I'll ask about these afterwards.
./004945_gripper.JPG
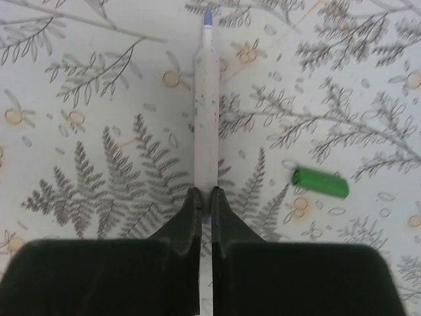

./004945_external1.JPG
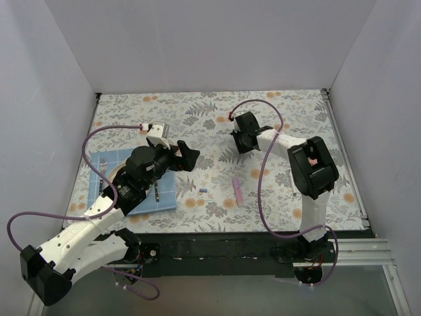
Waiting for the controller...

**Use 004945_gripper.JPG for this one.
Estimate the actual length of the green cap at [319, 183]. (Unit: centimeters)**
Probably 3.3 cm.

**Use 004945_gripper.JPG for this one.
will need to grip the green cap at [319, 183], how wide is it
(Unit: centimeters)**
1.3 cm or so.

